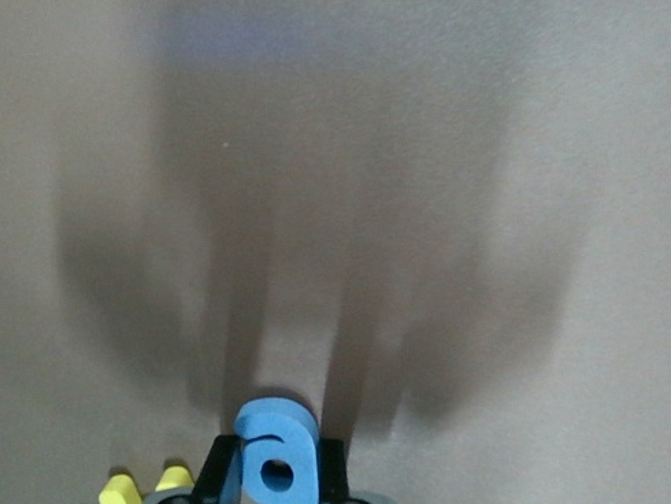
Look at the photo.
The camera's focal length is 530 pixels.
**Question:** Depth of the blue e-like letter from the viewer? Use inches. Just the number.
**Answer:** 5.8

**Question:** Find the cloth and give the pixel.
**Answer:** Not in frame

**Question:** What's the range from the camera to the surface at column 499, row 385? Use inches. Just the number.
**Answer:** 5.7

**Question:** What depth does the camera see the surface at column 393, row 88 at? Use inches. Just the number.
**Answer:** 5.1

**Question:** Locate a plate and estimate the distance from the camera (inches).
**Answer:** Not in frame

